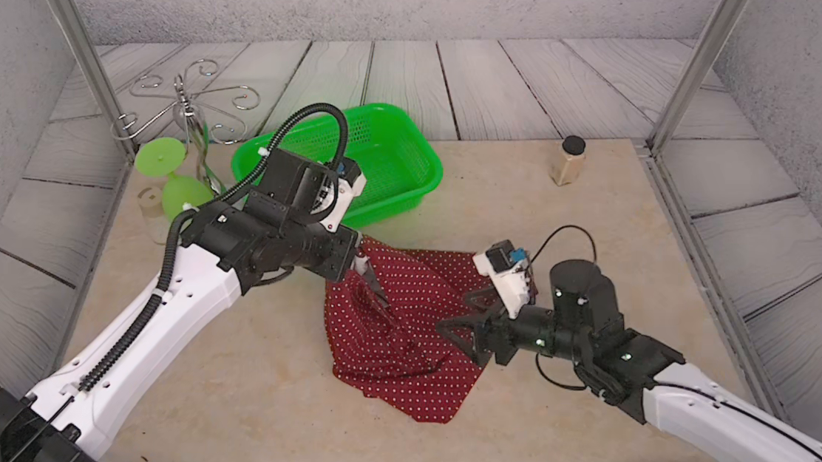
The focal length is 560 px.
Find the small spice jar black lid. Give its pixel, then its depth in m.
(565, 172), 1.124 m
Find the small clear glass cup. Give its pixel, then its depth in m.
(151, 204), 0.999 m
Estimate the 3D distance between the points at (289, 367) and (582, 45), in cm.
81.4
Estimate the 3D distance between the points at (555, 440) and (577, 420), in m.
0.05
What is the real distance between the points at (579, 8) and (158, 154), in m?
0.79
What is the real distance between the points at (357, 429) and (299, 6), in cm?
73.3
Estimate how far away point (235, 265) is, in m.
0.51
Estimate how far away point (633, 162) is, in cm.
121.3
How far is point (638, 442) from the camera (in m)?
0.84
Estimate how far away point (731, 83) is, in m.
1.03
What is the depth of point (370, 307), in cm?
81.6
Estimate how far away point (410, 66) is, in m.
1.12
